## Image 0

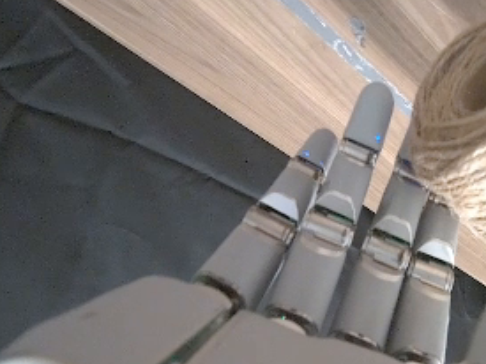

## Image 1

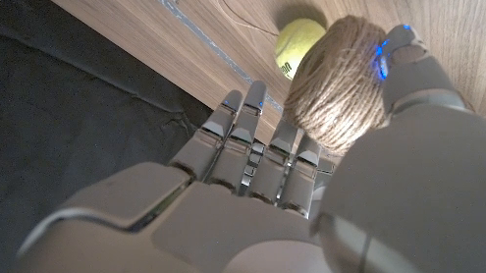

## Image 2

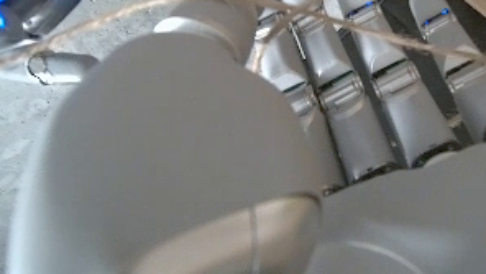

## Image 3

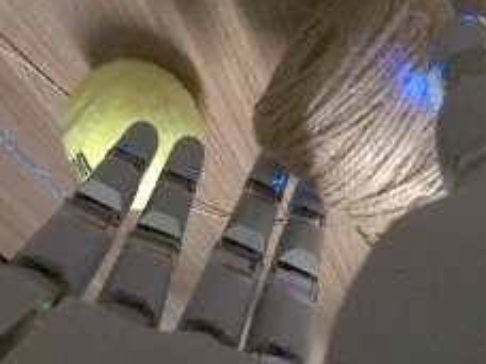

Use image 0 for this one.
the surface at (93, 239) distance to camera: 52.0 centimetres.
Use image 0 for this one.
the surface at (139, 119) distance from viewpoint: 55.0 centimetres.
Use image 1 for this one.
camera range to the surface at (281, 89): 43.4 centimetres.
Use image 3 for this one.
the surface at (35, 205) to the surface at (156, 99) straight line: 29.5 centimetres.
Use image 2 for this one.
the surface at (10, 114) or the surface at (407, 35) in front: The surface at (407, 35).
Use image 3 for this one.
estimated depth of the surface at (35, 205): 45.3 centimetres.
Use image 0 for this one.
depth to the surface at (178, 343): 7.0 centimetres.
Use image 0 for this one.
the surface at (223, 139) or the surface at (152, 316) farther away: The surface at (223, 139).
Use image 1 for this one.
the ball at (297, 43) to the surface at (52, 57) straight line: 48.2 centimetres.
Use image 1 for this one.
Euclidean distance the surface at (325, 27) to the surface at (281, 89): 17.7 centimetres.
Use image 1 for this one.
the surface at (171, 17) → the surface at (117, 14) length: 12.0 centimetres.
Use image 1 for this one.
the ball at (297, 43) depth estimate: 24.1 centimetres.
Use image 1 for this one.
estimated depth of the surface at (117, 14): 41.9 centimetres.
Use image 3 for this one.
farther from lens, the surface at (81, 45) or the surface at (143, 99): The surface at (81, 45).
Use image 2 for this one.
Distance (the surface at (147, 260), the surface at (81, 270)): 0.7 centimetres.
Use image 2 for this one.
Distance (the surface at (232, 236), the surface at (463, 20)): 69.4 centimetres.
